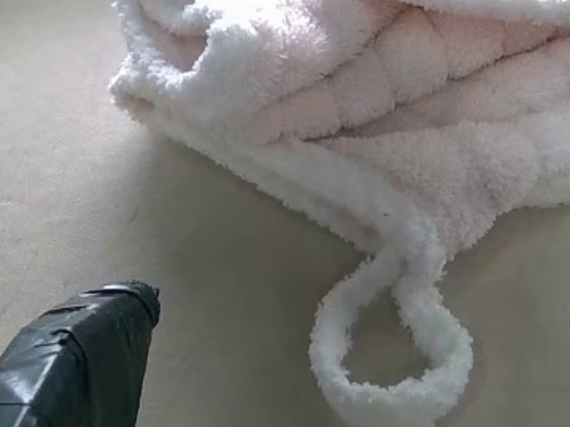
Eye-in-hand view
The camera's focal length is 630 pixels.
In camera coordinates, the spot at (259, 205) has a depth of 15.0 cm.
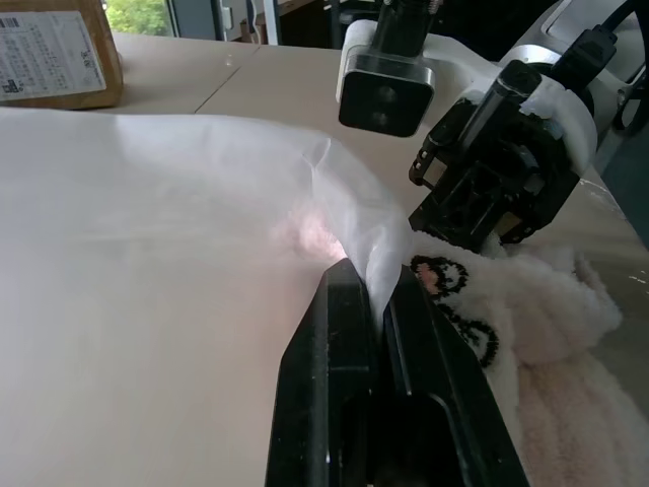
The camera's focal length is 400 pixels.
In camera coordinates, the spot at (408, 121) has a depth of 16.3 cm.
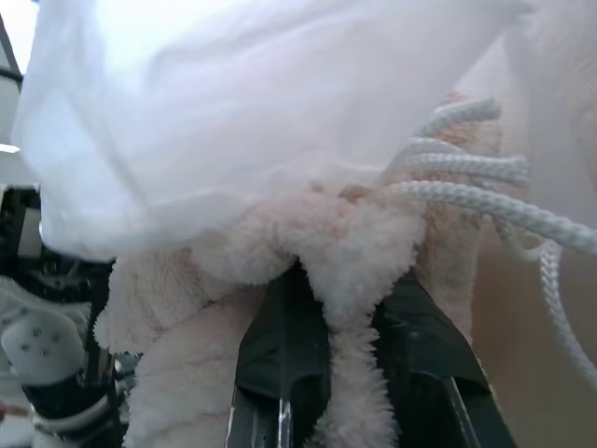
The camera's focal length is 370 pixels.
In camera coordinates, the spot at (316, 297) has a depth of 6.3 cm.
